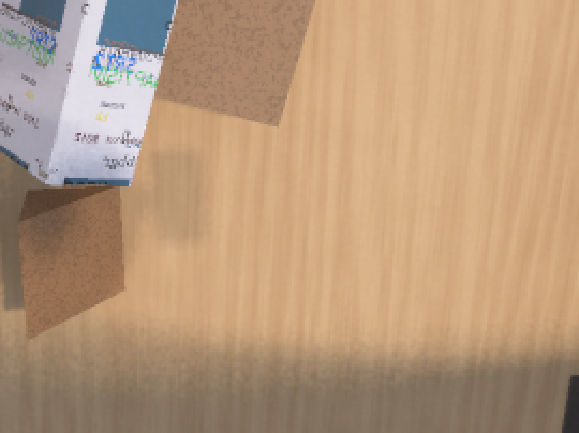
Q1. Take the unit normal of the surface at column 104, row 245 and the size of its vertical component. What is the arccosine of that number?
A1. 47 deg

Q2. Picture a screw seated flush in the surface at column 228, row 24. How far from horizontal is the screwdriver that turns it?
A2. 90 deg

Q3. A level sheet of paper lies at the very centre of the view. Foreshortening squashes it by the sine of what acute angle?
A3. 67 deg

